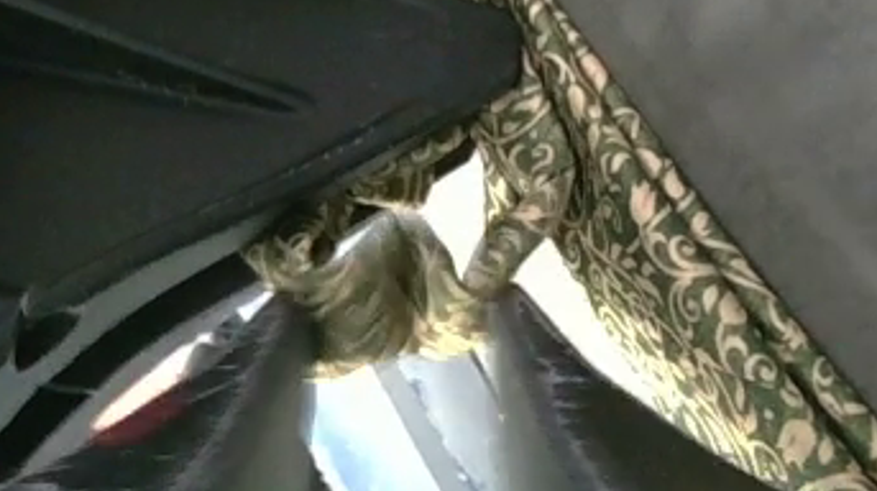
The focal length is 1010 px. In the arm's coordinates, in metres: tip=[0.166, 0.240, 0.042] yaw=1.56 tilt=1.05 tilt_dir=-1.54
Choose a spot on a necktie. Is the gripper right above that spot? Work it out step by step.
Necktie: pixel (683, 262)
Where the gripper would land: (401, 303)
Error right in the picture ≈ 0.025 m
Error up in the picture ≈ 0.022 m
Picture right, in the arm's axes = (cos(yaw), sin(yaw)) = (cos(1.56), sin(1.56)) = (0.011, 1.000)
Picture up, in the arm's axes = (-sin(yaw), cos(yaw)) = (-1.000, 0.011)
Move = error right × picture right + error up × picture up = 0.025 × (0.011, 1.000) + 0.022 × (-1.000, 0.011) = (-0.022, 0.025) m
New position = tip + move = (0.166, 0.240) + (-0.022, 0.025) = (0.144, 0.265) m
Distance to move = √((-0.022)² + 0.025²) = 0.033 m
Lined up (within 0.02 m)? 0.033 ≥ 0.02, so no
